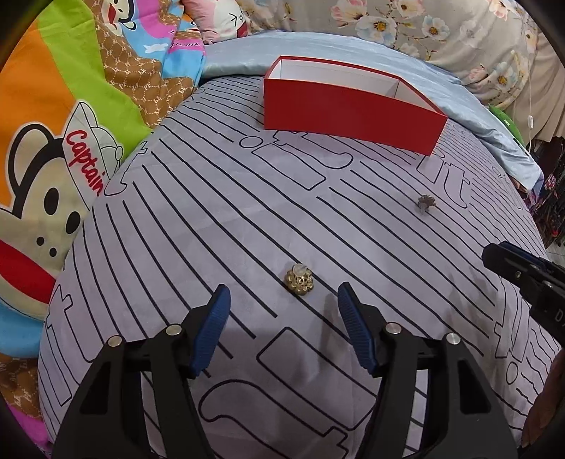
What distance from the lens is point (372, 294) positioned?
0.133 meters

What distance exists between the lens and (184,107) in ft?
0.928

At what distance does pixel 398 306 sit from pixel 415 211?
0.322 ft

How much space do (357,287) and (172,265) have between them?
12.8cm

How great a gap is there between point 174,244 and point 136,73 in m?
0.356

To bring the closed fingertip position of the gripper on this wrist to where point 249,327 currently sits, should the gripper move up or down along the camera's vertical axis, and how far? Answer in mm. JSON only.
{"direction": "down", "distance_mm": 24}

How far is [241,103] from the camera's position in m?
0.281

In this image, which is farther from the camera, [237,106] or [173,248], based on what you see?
[237,106]

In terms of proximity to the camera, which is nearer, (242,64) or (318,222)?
(318,222)

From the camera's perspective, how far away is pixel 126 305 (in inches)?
4.59

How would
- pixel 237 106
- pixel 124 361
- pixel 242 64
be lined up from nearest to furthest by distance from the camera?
pixel 124 361, pixel 237 106, pixel 242 64

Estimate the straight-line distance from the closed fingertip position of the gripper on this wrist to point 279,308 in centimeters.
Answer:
1.4

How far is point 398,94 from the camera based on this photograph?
0.999ft

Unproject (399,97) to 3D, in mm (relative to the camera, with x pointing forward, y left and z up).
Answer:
(302, -214, 242)

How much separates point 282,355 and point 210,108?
318 millimetres

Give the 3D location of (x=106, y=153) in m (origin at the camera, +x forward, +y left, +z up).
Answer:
(0.181, 0.206, 0.089)

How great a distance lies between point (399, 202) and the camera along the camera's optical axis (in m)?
0.182

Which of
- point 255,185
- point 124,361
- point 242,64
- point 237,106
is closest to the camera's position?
point 124,361

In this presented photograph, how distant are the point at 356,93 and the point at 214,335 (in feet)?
0.790

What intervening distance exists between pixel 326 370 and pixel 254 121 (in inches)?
10.59

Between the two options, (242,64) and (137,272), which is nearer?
(137,272)

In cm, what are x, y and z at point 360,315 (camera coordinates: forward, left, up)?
(8.6, -3.4, -3.8)

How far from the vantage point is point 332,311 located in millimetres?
126

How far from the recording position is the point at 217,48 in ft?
1.618

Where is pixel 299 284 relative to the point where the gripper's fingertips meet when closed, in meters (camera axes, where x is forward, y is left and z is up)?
(0.000, -0.011, 0.001)

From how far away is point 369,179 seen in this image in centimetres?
19.7

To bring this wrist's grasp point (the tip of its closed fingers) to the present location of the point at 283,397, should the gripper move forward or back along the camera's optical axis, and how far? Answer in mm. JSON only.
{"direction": "back", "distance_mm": 35}
